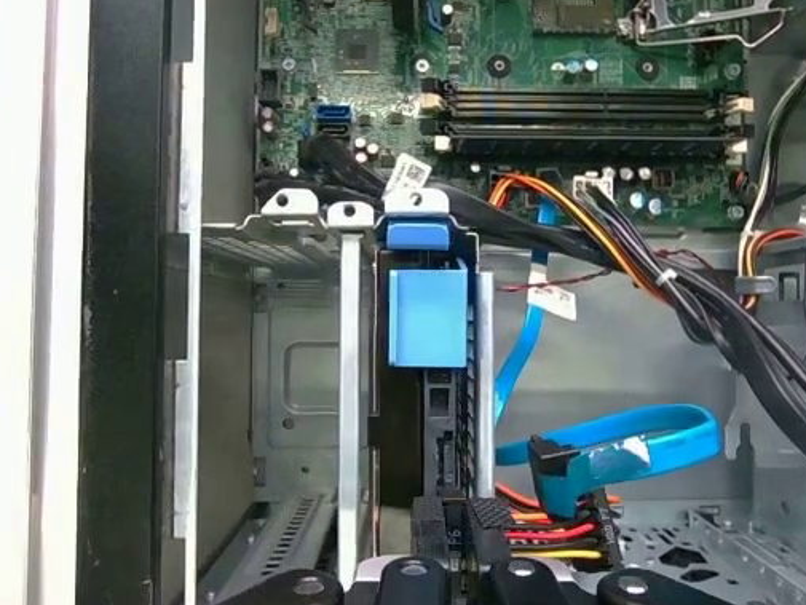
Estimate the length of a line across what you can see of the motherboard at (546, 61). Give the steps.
Actual size: about 24.2 cm
Opposite edges: (262, 61), (744, 61)
Apparent size = 744 - 262 = 482 px
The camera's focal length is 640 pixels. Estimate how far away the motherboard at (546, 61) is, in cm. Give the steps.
Distance from the camera = focal length * actual size / apparent size = 640 * 24.2 / 482 = 32.1 cm
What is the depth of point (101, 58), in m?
0.155
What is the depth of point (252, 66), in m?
0.306
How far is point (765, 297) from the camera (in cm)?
28.7
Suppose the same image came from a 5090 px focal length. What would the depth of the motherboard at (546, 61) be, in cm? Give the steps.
Distance from the camera = focal length * actual size / apparent size = 5090 * 24.2 / 482 = 255.6 cm
